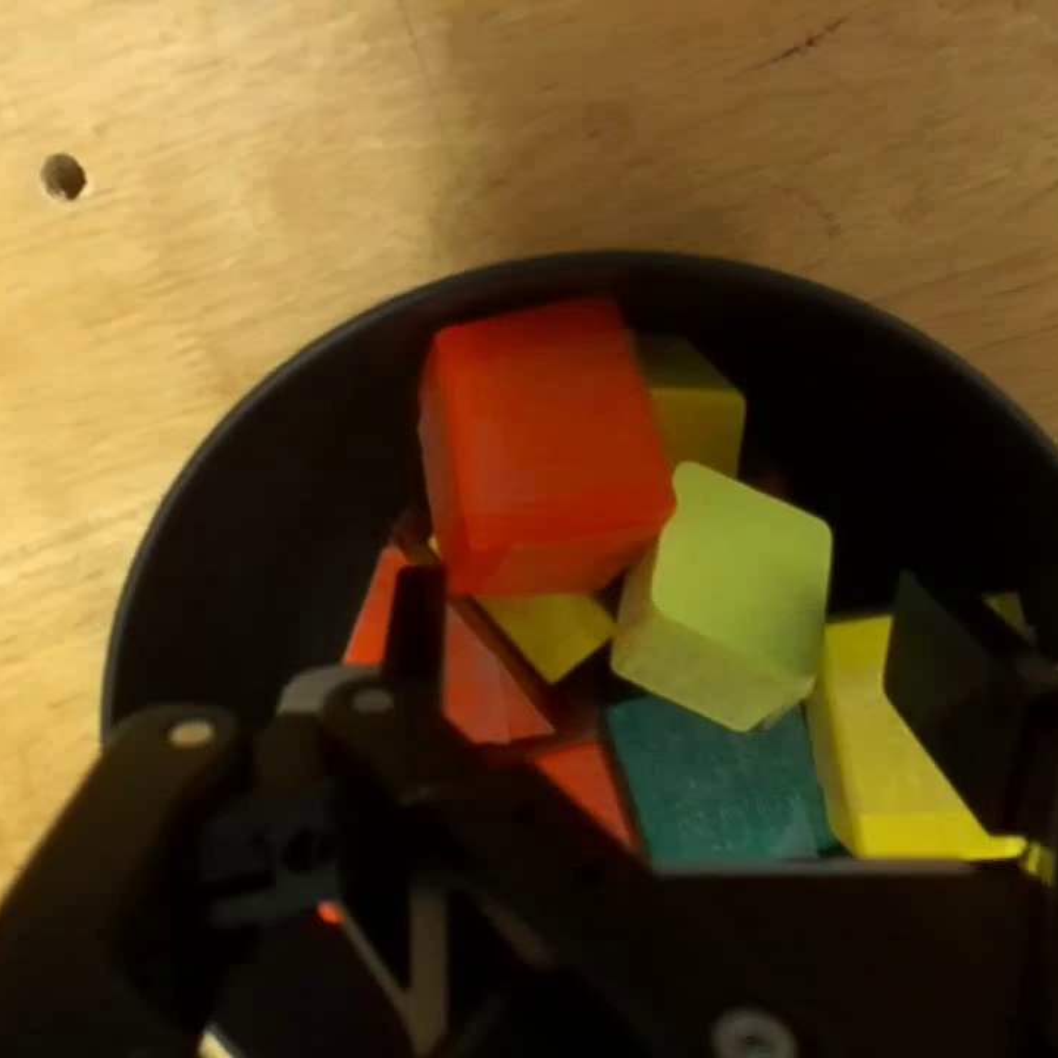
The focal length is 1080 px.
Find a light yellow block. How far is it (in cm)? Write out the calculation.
Location: (738, 588)
Endpoints: (687, 708), (778, 499)
Apparent size = √((778 - 687)² + (708 - 499)²) = 228 px
Real size ≈ 4.0 cm
Distance = focal length · real size / apparent size = 1080 · 4.0 / 228 = 18.9 cm
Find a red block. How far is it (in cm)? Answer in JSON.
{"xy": [551, 443], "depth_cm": 16.9}
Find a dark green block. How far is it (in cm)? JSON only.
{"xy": [723, 781], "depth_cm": 20.8}
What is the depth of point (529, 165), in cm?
21.8
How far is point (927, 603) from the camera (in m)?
0.154
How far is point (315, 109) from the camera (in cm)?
22.0
